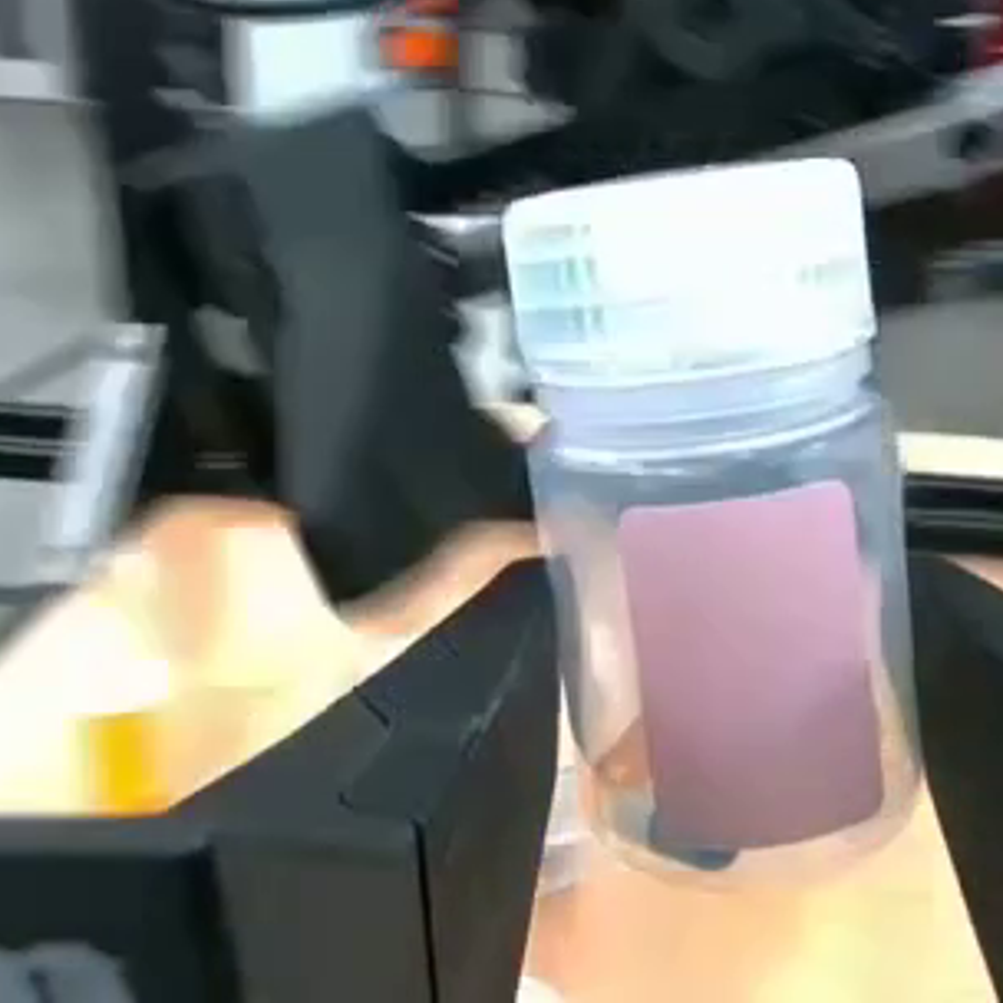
1. Which one is physically more compact, the bottle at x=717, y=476 or the white cap at x=687, y=275?
[A] the bottle
[B] the white cap
[B]
2. In the image, to move the bottle to the white cap at x=687, y=275, is the direction down or up?
[A] down
[B] up
[B]
3. Does the bottle have to shift right or left so it's in the horizontal middle of the photo?
[A] left
[B] right
[A]
4. For the white cap at x=687, y=275 to end up horizontally centred in the image, which way sideways does it need to move?
[A] left
[B] right
[A]
